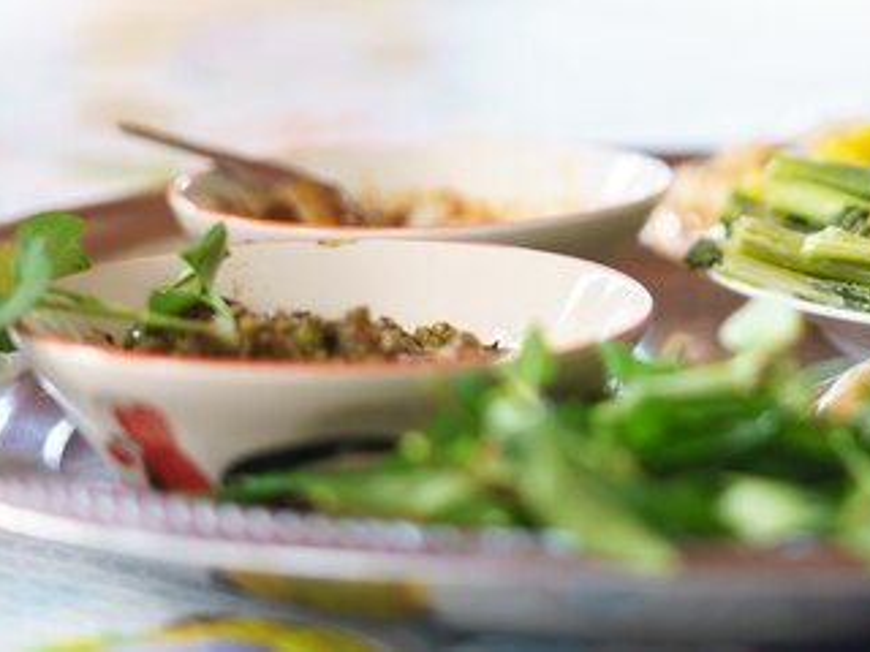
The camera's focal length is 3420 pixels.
In the real world, the longest dimension of the small white bowl at (311, 397) is about 152mm.
Looking through the camera, the metal spoon is about 1156mm away.
The z-distance from the camera to the small white bowl at (311, 397) is 844mm.
